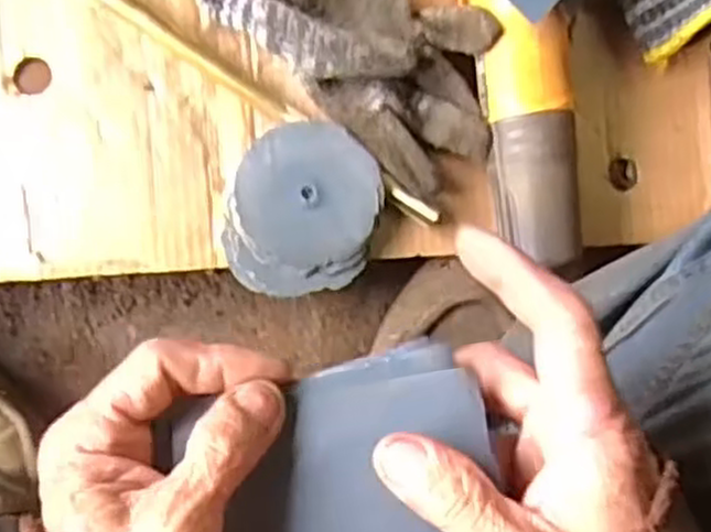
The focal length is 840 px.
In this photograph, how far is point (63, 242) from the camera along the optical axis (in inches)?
21.83

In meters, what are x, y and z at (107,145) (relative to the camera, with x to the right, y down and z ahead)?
(-0.166, -0.080, 0.564)

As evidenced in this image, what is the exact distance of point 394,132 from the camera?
0.571 m

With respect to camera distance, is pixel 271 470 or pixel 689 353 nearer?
pixel 271 470

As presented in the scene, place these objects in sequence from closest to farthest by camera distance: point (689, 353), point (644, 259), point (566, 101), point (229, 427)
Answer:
1. point (229, 427)
2. point (689, 353)
3. point (644, 259)
4. point (566, 101)

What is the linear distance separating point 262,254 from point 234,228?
2.6 centimetres

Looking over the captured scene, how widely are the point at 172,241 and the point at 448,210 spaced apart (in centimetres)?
19.1

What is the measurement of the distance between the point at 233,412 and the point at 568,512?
4.67 inches

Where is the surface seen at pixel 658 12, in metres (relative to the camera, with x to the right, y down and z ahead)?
(0.203, -0.169, 0.602)

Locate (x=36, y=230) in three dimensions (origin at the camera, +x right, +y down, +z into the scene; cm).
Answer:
(-21.2, -2.3, 55.3)

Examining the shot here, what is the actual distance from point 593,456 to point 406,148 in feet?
1.085

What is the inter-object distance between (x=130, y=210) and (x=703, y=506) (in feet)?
1.279

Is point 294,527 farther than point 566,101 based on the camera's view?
No

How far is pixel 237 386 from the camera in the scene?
30.8 cm

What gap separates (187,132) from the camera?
574 millimetres

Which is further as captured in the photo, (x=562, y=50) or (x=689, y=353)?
(x=562, y=50)

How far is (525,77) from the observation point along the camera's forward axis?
556 mm

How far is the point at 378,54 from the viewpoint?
55.4cm

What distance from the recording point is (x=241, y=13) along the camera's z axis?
0.564 meters

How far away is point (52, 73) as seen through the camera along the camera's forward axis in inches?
22.10

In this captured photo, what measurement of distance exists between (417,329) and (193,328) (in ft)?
0.538

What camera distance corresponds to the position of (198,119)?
0.577 metres

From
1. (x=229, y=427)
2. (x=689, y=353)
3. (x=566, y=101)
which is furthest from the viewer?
(x=566, y=101)
